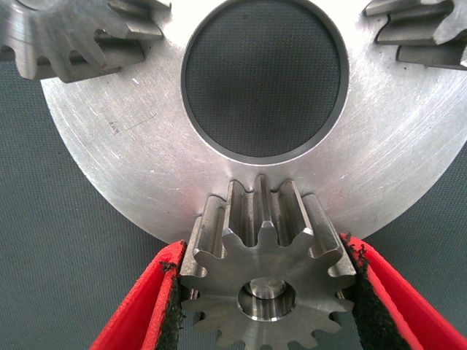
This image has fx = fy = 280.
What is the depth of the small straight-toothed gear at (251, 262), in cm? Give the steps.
Real size ≈ 4.6 cm
Edge pixels: (183, 262), (351, 262)
Apparent size = 351 - 183 = 168 px
Depth = focal length * real size / apparent size = 280 * 4.6 / 168 = 7.7 cm
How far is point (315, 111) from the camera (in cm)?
9.1
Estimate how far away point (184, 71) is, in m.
0.09
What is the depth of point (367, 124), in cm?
8.8
